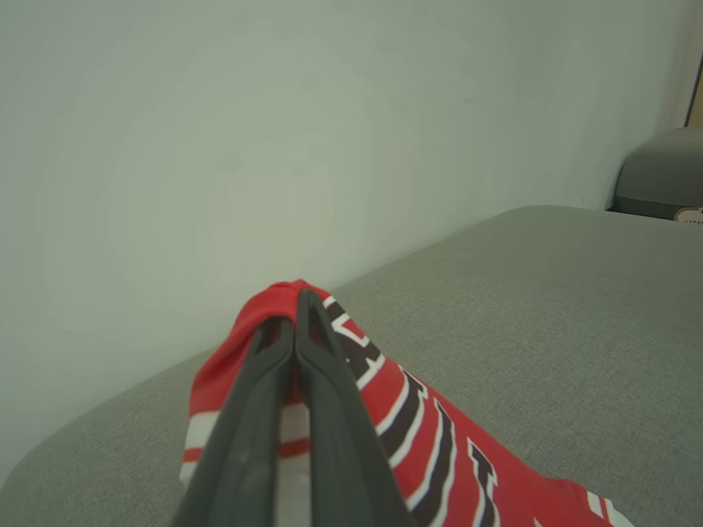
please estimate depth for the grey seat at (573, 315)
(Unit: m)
0.383 m
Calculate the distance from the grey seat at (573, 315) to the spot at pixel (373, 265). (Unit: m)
0.288 m
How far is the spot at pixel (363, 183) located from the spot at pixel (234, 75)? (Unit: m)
0.225 m
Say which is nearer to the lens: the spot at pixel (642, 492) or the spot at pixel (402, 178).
the spot at pixel (642, 492)
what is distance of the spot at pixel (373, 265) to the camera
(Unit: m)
0.593 m
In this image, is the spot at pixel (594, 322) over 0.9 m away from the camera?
no
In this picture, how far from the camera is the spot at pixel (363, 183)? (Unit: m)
0.529 m
